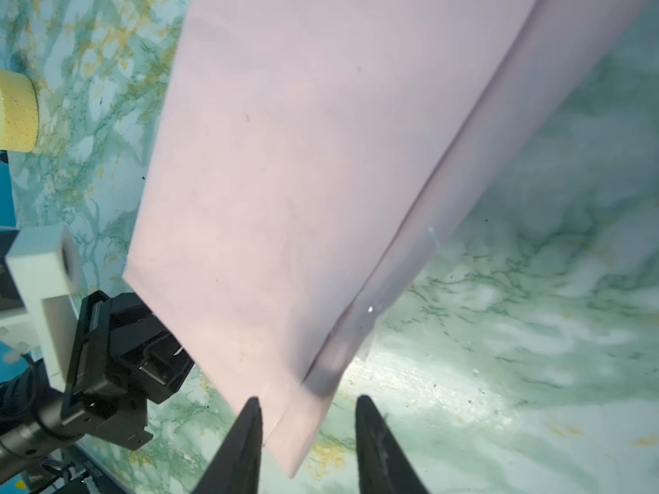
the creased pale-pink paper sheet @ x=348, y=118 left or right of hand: right
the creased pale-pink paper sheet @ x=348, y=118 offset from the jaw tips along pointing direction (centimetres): 4
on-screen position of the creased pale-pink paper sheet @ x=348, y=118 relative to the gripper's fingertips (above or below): above
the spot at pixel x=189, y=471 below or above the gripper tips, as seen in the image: below
